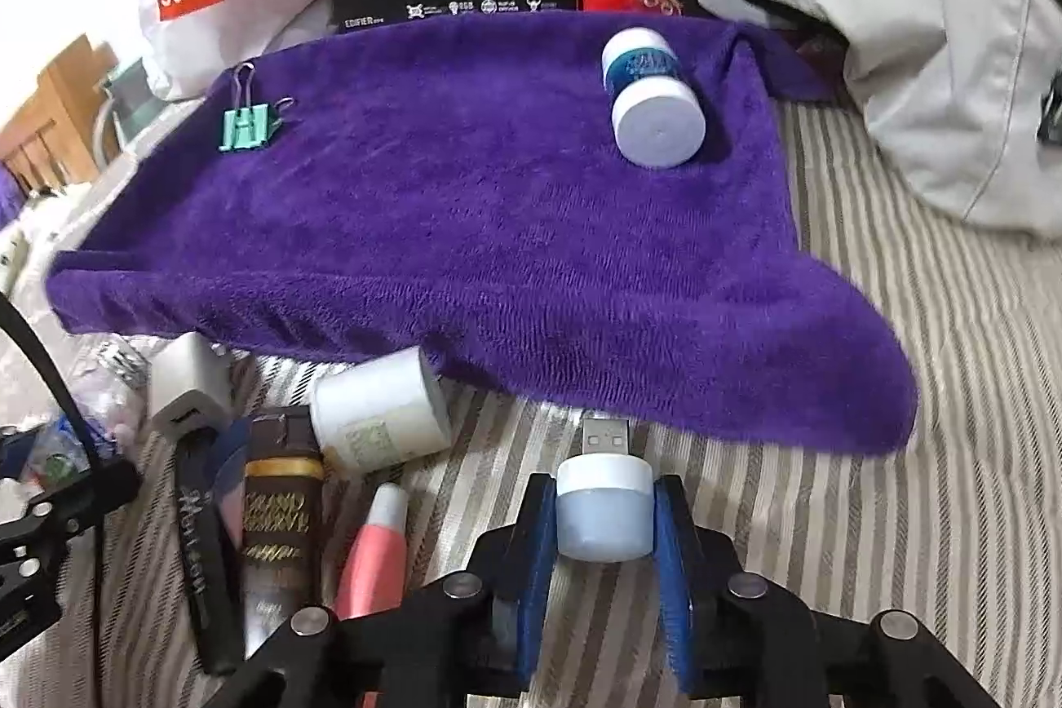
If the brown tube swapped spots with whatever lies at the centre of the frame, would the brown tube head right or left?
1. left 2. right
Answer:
2. right
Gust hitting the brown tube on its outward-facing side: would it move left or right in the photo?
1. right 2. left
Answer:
1. right
